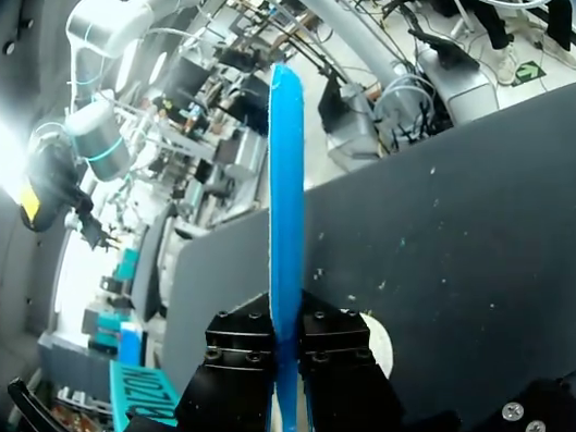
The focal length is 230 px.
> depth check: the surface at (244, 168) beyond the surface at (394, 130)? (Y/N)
Y
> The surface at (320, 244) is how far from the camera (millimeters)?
232
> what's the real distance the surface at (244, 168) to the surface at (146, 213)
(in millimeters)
2673
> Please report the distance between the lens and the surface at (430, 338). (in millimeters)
118
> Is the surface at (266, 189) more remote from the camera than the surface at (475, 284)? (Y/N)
Y
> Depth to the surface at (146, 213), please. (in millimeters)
3492
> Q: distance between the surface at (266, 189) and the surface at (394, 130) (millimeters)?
1240
